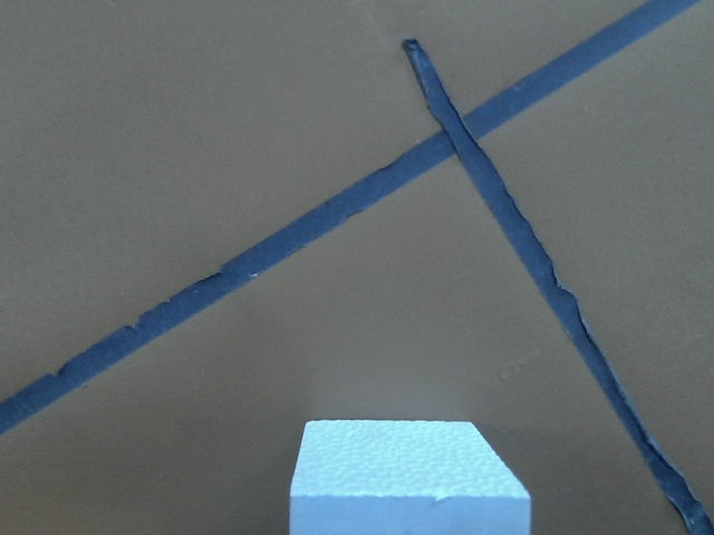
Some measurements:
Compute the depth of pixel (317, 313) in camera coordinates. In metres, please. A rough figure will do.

Approx. 0.18 metres

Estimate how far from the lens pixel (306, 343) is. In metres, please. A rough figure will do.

Approx. 0.18 metres

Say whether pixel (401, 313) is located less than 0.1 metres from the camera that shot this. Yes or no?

No

